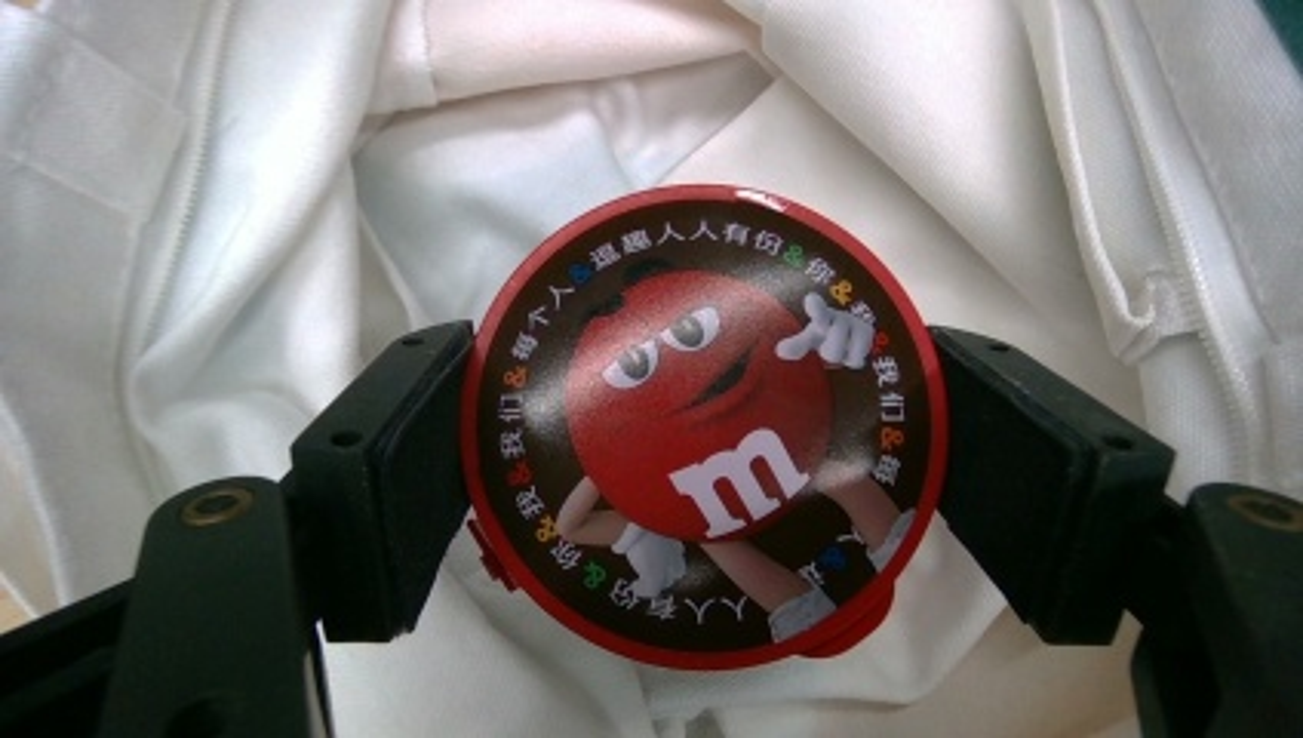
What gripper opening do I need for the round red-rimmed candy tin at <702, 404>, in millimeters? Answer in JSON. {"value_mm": 57}
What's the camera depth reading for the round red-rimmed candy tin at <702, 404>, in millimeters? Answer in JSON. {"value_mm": 78}
